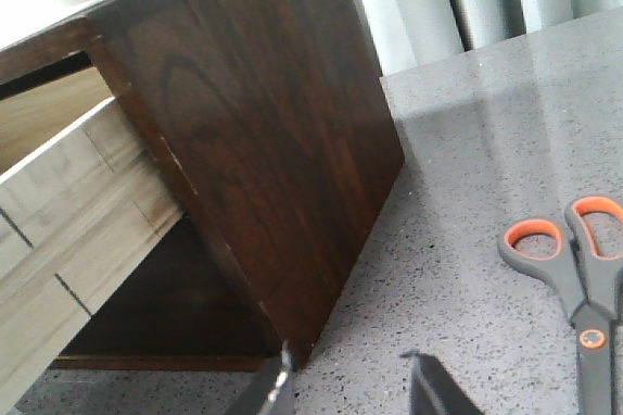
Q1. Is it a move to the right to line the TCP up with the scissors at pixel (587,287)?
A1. yes

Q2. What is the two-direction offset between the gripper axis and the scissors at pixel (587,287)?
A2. right by 0.122 m / down by 0.043 m

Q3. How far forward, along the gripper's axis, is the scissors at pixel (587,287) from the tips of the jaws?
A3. ~0.149 m

